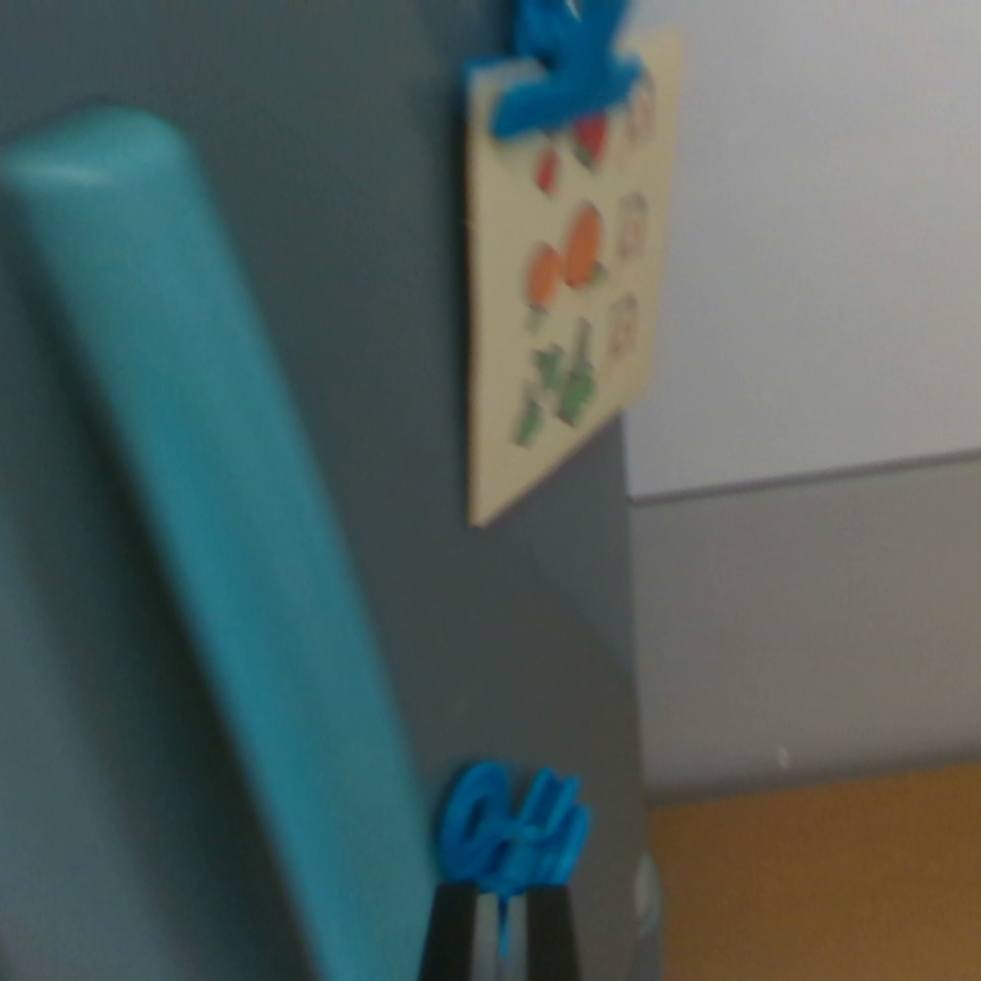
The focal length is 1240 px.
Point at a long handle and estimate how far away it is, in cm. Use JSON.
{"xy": [231, 595], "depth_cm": 14.5}
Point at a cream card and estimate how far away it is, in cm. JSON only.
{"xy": [561, 307], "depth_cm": 22.6}
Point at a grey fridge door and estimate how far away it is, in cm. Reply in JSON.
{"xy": [395, 264], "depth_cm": 18.6}
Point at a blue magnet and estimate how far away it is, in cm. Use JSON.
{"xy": [556, 64], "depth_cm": 19.9}
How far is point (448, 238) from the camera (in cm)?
19.6
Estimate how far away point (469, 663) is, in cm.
23.5
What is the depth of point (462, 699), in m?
0.235
